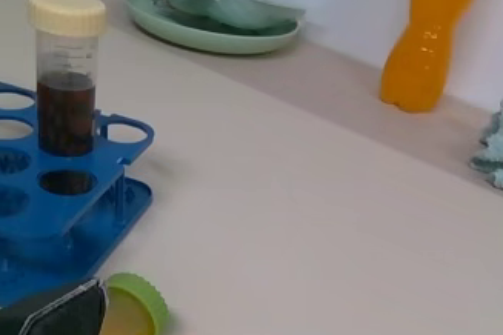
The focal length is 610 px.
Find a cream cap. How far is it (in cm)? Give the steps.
Position in the image: (57, 13)
Endpoints: (28, 8), (107, 19)
Apparent size = √((107 - 28)² + (19 - 8)²) = 80 px
Physical size ≈ 3.5 cm
Distance from the camera = focal length × physical size / apparent size = 610 × 3.5 / 80 = 26.7 cm
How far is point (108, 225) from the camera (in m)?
0.33
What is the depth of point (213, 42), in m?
0.60
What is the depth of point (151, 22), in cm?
60.7
